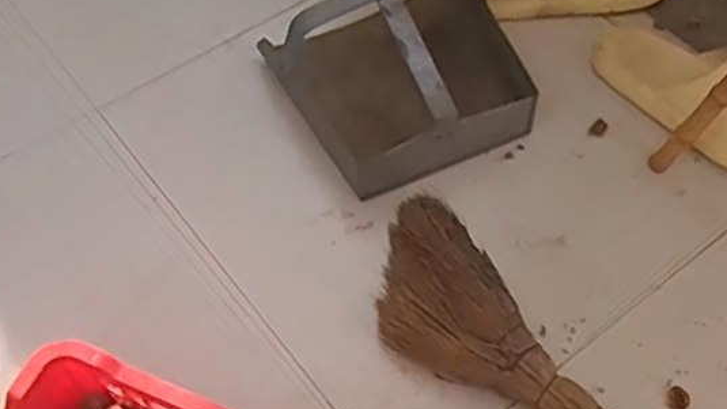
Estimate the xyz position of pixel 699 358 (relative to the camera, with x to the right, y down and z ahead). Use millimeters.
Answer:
(344, 157, 820)

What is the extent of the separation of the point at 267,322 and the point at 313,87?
318 mm

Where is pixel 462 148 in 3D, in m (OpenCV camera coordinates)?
(0.113, -0.063, 0.940)

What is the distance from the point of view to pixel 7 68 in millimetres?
1070

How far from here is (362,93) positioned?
1.013m

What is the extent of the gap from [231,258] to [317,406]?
20.4 cm

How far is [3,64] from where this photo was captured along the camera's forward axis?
107.1 cm

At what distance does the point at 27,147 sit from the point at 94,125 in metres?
0.078

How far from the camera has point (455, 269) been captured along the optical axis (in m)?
0.850

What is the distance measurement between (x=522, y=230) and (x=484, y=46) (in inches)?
10.40

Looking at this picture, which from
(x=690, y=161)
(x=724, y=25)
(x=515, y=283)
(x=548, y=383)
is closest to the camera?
(x=548, y=383)

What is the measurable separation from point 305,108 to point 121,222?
251 mm

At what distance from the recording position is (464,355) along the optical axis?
80.9 cm

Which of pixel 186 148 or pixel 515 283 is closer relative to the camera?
pixel 515 283

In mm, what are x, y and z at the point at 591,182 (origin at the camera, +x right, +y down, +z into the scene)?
(266, -25, 952)

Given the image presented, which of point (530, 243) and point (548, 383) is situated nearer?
point (548, 383)

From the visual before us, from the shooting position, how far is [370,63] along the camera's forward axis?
1031 millimetres

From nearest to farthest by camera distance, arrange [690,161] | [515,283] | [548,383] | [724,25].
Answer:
[548,383]
[515,283]
[690,161]
[724,25]

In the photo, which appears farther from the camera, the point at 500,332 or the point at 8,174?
the point at 8,174

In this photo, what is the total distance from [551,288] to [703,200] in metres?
0.221

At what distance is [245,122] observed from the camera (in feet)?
3.372

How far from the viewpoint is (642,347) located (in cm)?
82.8

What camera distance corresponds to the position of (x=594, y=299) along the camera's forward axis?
0.864 meters
